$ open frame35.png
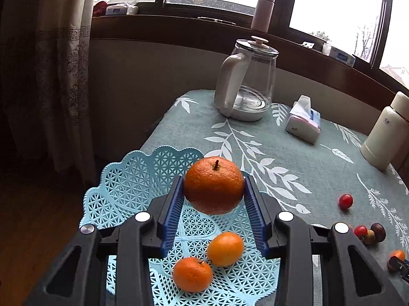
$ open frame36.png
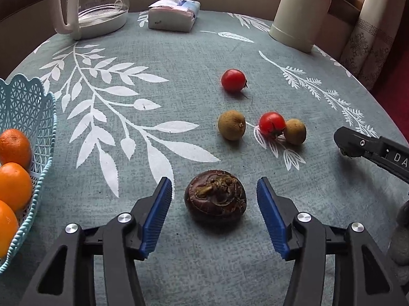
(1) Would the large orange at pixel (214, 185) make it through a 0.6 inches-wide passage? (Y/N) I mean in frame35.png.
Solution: N
